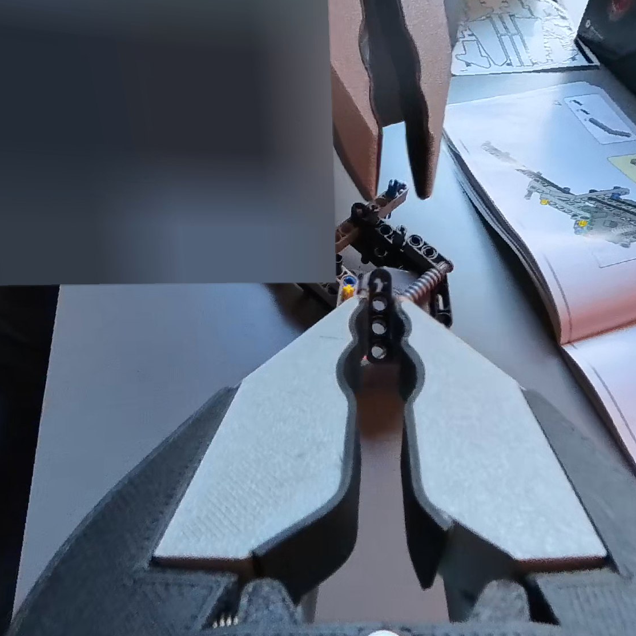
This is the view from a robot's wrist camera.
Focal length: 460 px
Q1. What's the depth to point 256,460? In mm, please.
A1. 80 millimeters

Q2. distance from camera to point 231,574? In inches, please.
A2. 2.5 inches

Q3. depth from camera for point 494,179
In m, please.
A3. 0.255 meters

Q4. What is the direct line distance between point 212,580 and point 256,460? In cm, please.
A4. 2.1 centimeters

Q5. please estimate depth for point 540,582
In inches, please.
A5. 2.2 inches

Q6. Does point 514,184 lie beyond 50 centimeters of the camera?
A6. no

